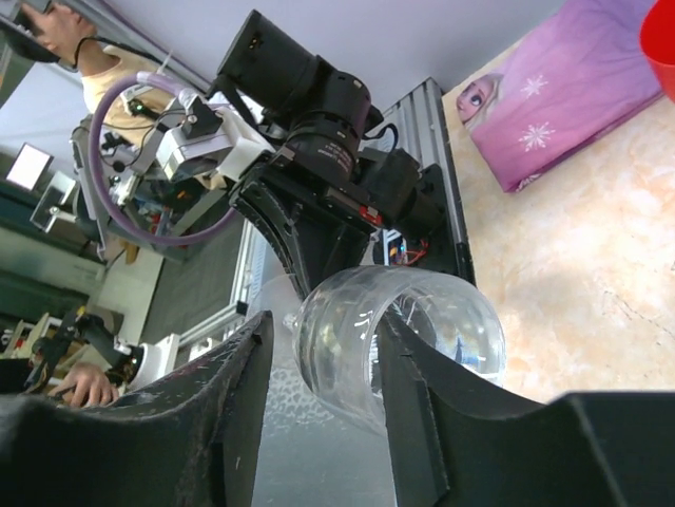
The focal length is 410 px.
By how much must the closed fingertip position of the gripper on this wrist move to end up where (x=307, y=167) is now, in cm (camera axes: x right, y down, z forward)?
(-1.7, -8.1, 13.4)

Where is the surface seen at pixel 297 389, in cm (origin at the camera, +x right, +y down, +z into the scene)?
(-6.2, 20.9, 65.3)

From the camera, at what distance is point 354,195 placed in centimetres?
30.5

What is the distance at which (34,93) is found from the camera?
110.46 inches

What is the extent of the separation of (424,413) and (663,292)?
38.3cm

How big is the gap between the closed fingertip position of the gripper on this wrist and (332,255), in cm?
16.1

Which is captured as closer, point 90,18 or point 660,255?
point 660,255

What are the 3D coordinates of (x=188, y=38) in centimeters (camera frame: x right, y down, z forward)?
(-24.8, -36.3, 68.1)

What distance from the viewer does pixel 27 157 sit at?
121.44 inches

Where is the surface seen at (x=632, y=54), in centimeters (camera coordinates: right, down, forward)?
(31.5, -21.6, 43.6)

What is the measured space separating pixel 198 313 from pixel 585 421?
3.427 metres

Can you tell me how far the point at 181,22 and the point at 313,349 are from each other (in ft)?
2.193

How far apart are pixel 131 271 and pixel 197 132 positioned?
4585 millimetres

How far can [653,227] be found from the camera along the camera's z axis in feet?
1.230

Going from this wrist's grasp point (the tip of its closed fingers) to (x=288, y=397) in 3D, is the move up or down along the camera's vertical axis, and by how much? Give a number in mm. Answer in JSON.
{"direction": "down", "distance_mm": 205}

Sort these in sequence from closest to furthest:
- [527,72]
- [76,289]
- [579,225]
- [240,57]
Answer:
[240,57], [579,225], [527,72], [76,289]

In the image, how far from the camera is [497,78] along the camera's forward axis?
584 millimetres

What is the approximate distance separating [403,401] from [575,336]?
36.8 centimetres

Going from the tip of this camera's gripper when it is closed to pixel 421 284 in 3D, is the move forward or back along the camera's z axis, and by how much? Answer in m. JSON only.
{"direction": "forward", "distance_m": 0.035}

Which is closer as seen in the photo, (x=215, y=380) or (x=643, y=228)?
(x=215, y=380)

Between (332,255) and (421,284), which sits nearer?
(421,284)

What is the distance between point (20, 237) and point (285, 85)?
4626mm

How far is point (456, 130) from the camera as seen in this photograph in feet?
2.070

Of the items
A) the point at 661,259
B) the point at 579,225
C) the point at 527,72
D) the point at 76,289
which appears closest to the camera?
the point at 661,259

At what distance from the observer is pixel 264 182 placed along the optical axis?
0.917 ft

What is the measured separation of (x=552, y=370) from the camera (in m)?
0.391

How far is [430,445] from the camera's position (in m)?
0.067
